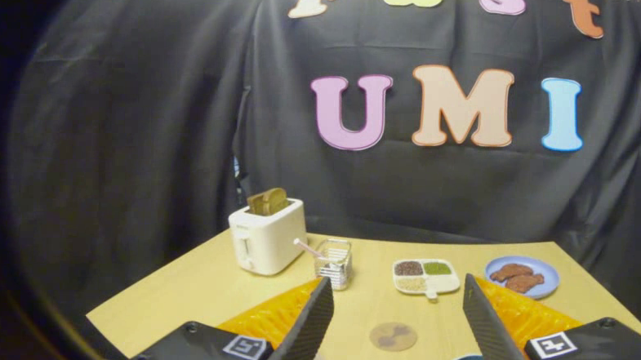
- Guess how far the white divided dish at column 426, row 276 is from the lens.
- 0.540 m.
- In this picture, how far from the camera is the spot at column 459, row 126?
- 0.771 m.
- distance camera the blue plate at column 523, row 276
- 0.444 m.
